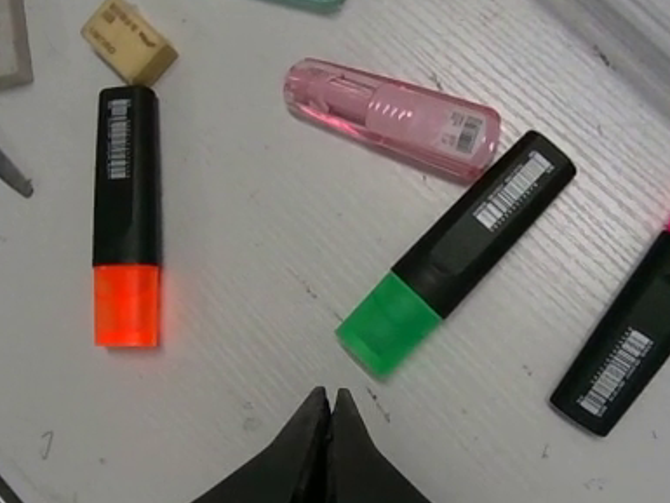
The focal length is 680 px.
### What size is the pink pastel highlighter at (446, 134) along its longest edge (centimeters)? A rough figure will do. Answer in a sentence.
Lengthwise, the pink pastel highlighter at (446, 134) comes in at around 9 cm.

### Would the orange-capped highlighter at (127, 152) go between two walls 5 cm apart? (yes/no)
yes

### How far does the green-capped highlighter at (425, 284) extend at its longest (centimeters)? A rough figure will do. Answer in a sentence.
The estimate for the length of the green-capped highlighter at (425, 284) is 10 cm.

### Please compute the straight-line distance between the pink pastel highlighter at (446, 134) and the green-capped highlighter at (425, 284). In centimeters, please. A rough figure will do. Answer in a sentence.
The pink pastel highlighter at (446, 134) and the green-capped highlighter at (425, 284) sit about 5 cm from each other.

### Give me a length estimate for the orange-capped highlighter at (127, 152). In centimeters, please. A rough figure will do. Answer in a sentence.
The estimated length of the orange-capped highlighter at (127, 152) is 10 cm.

